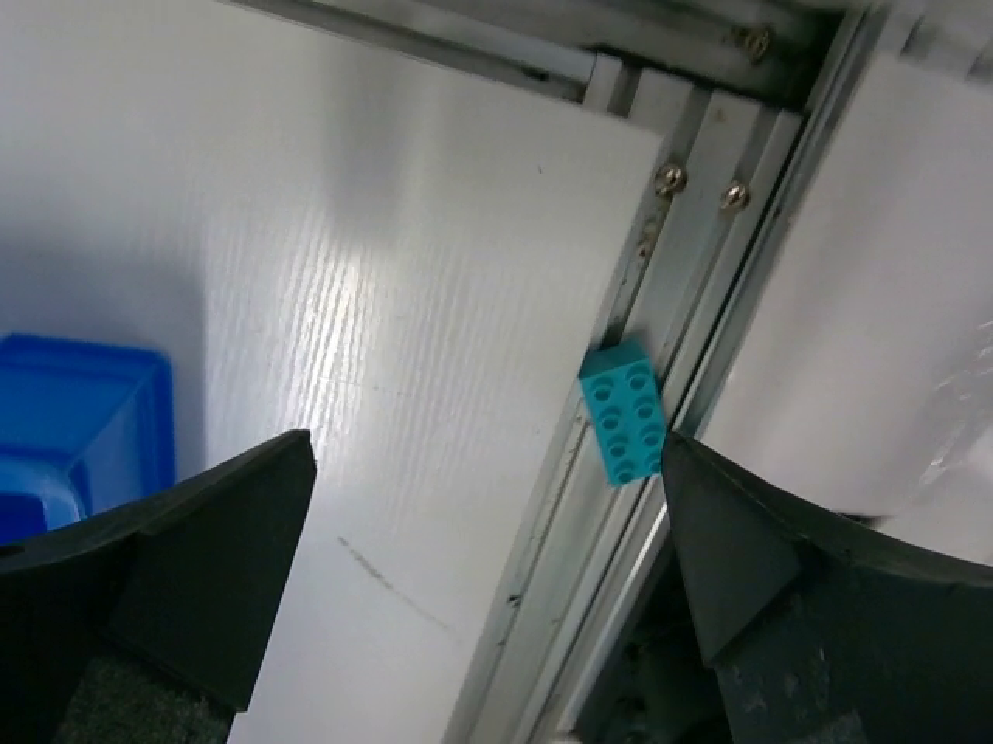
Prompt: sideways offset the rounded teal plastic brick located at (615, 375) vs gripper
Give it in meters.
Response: 0.051 to the right

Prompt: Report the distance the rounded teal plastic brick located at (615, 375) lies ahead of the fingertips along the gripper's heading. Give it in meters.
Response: 0.086

